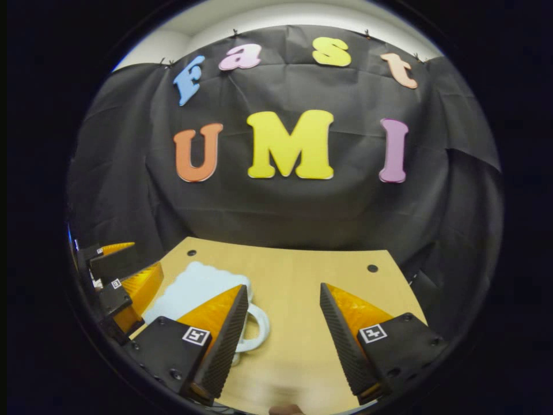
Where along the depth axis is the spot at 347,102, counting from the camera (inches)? About 24.4 inches from the camera.
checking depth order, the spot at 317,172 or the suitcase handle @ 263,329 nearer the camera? The suitcase handle @ 263,329.
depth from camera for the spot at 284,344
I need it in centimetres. Approximately 33.4 centimetres.
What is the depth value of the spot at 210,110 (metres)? The spot at 210,110 sits about 0.778 metres away.
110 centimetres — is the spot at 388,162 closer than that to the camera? yes
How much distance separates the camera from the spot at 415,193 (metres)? The camera is 0.671 metres from the spot at 415,193.
